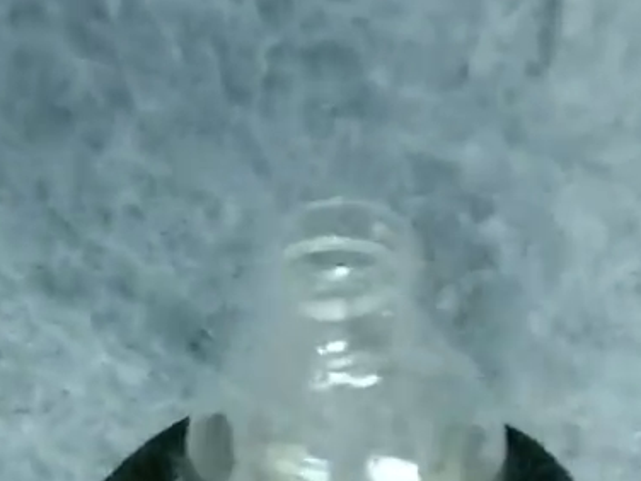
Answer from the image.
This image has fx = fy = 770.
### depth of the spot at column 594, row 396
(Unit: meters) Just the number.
0.115

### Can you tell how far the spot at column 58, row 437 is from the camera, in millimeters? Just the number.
140

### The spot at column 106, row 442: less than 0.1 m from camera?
nope

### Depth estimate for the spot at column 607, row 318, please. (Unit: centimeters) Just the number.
10.8

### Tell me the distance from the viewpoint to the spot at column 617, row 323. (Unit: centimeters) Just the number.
10.8

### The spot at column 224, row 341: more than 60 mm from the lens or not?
yep

